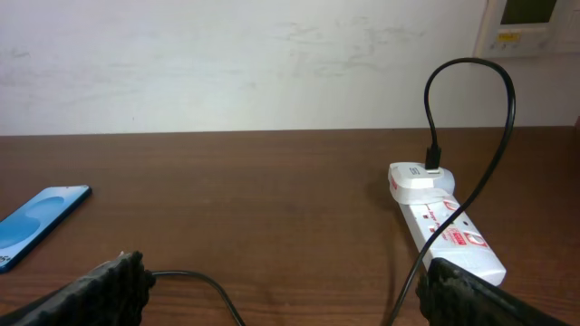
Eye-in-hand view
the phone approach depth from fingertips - 23.0 centimeters
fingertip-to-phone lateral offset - 33.1 centimeters left
